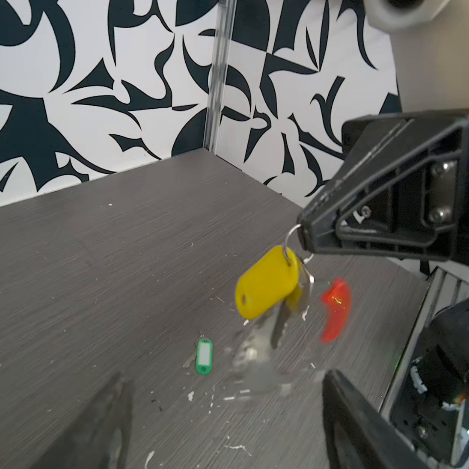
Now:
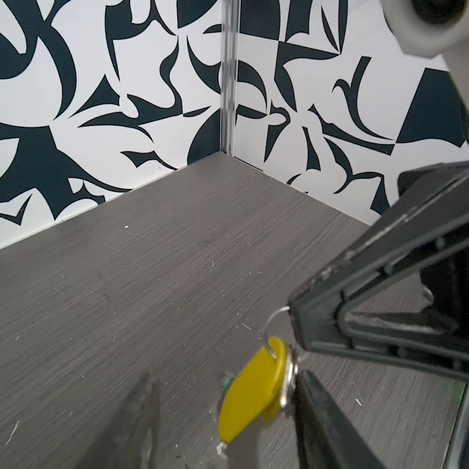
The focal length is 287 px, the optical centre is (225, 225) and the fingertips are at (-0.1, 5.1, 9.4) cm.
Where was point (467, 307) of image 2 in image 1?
[396, 215]
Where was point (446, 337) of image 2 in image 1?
[387, 233]
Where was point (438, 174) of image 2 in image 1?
[380, 123]
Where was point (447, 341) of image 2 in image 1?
[388, 235]
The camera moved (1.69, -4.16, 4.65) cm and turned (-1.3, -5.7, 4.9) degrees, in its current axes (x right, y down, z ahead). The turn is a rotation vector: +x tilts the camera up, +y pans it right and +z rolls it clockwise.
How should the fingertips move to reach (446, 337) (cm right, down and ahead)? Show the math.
Same point in image 1: (387, 233)
Lens distortion: small
With the camera's turn undone = (387, 233) rotated by (1.3, 5.7, -4.9) degrees = (427, 211)
Disparity in y = 211 − 337 = -126 px
Pixels from centre = 211 − 225 = -14 px
Depth = (focal length × move down − pixels from centre × move ahead) ÷ disparity = (287 × (-4.16) − (-14) × 4.65) ÷ (-126) = (-1193.92 − (-65.1)) ÷ (-126) = -1128.82 ÷ (-126) = 9.0 cm
Right of the camera ≈ 6.9 cm
Down from the camera ≈ 3.3 cm
Offset = (right, down, depth) − fingertips = (6.9, 3.3, 9.0) − (-0.1, 5.1, 9.4) = (7.0, -1.8, -0.4) cm
Between the fingers? no
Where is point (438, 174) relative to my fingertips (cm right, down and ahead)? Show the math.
Same point in image 1: (380, 123)
Lens distortion: small, but non-square pixels can throw off triangulation
Estimated depth ≈ 10.8 cm
Right of the camera = (x − centre x) × depth ÷ focal length = (438 − 225) × 10.8 ÷ 287 = 8.0 cm
Down from the camera = (y − centre y) × depth ÷ focal length = (174 − 225) × 10.8 ÷ 287 = -1.9 cm
Offset = (right, down, depth) − fingertips = (8.0, -1.9, 10.8) − (-0.1, 5.1, 9.4) = (8.1, -7.0, 1.4) cm
Between the fingers? no
